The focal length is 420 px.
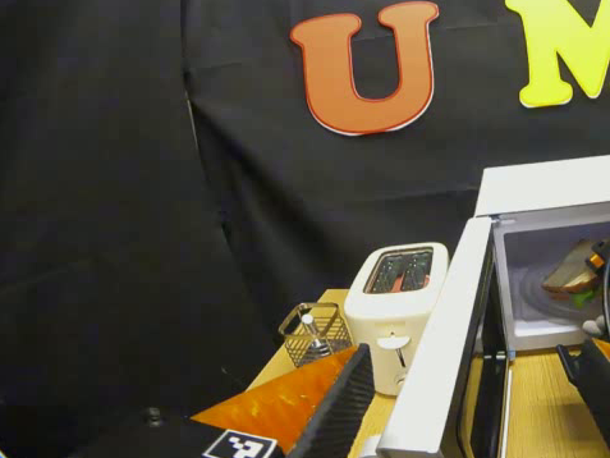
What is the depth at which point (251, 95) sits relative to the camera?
81.9cm

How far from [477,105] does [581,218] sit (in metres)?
0.431

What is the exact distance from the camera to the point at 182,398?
0.815 metres

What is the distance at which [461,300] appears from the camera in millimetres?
261

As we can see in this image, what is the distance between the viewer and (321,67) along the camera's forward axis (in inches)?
29.97

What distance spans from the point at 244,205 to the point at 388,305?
0.527 metres

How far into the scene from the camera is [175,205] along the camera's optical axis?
0.829 m

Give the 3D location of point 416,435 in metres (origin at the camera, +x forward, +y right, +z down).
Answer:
(0.158, 0.038, 0.105)

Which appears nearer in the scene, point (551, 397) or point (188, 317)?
point (551, 397)

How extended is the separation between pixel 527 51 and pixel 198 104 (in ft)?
2.315

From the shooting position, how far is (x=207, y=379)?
868 millimetres

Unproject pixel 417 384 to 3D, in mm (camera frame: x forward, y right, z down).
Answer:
(192, 50, 92)

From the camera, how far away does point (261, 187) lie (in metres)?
0.873

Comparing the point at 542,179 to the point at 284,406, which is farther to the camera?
the point at 542,179

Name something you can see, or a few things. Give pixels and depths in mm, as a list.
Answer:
- white door [443,388]: 184 mm

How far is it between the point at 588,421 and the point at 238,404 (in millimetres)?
395

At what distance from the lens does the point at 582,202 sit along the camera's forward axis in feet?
1.135
